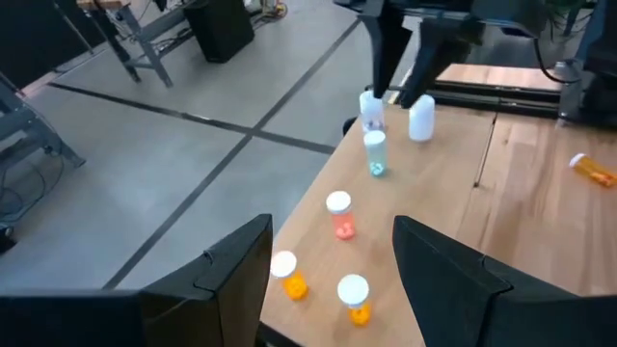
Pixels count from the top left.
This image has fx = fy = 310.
Operator: Packing a shelf left to right in the order shown in the photo, does the white-capped bottle near (422,109) go in before or after the orange bottle near (283,263)?
Robot: after
Operator: If the white-capped bottle near (422,109) were moved to exactly where the white cap near (352,289) is, would it look smaller in the photo?
Robot: no
Operator: Would the white cap near (352,289) lead if the white-capped bottle near (422,109) and the white cap near (352,289) got reeled in toward the camera together?
Robot: yes
Operator: Turn the image a quarter turn anticlockwise: which of the orange bottle near (283,263) or the white-capped bottle near (422,109) is then nearer the left-hand edge?
Robot: the white-capped bottle
Operator: Suppose the white-capped bottle near (422,109) stays put and the orange bottle near (283,263) gets nudged toward it. Seen from the camera, does the orange bottle near (283,263) slide left or right?
Robot: right
Operator: Suppose a haze effect is added that grows stronger toward the top of the picture; which of the orange bottle near (283,263) or the white-capped bottle near (422,109) looks hazier?
Robot: the white-capped bottle
